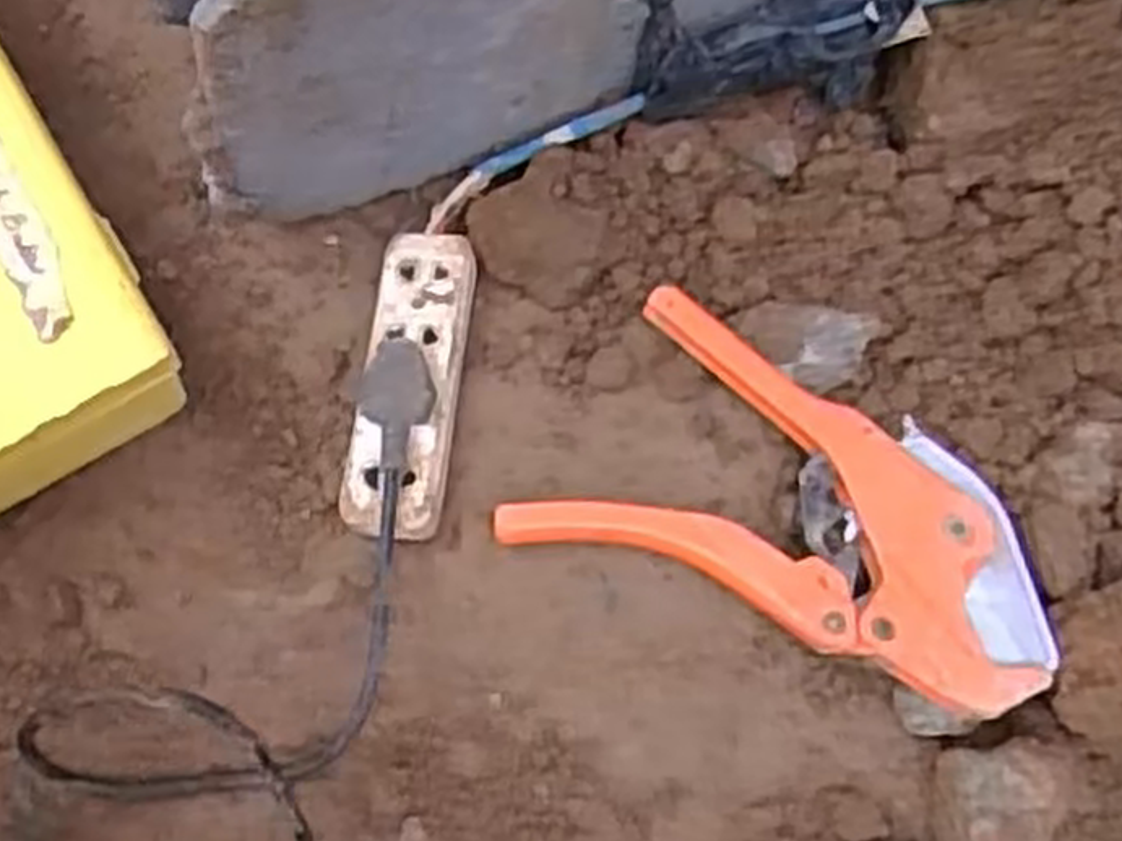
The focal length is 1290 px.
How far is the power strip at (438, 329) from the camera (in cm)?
59.8
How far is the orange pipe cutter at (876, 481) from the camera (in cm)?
55.6
